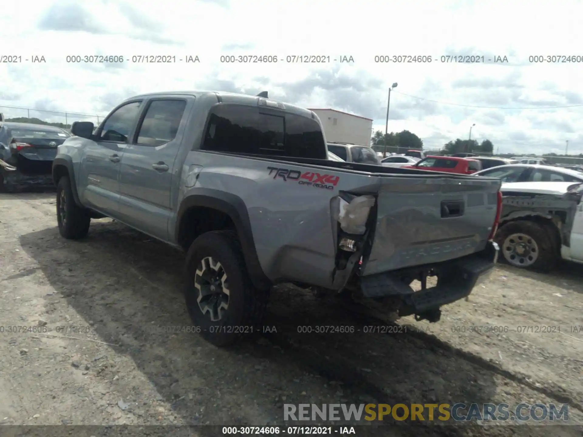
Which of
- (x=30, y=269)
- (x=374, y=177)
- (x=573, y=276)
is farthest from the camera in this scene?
(x=573, y=276)

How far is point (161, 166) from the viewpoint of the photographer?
4.15m

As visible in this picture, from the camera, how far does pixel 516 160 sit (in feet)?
70.4

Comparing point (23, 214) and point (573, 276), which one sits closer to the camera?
point (573, 276)

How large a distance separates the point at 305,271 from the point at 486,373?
1817 millimetres

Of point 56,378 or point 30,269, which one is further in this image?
point 30,269

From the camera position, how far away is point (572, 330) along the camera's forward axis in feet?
14.5

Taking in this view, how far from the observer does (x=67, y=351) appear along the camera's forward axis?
3.41 meters

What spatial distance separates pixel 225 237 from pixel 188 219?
0.58 metres

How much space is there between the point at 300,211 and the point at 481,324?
266 cm

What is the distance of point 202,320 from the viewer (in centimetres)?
366

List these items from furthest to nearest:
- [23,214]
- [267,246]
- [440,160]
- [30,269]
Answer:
1. [440,160]
2. [23,214]
3. [30,269]
4. [267,246]

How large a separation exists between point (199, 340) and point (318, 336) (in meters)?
1.04

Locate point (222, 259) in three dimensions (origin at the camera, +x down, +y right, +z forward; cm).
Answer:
(31, -52, 335)

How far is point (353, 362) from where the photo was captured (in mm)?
3492

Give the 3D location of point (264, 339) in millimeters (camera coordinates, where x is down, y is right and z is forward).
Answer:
(1030, -229, 3756)

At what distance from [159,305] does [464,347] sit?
287 centimetres

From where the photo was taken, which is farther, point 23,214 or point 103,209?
point 23,214

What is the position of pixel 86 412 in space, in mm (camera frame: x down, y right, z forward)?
(1203, -1271, 2730)

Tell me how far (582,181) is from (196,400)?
7.79 metres

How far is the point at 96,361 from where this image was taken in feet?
10.8

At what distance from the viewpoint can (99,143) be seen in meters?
5.37

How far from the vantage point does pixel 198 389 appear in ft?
9.89
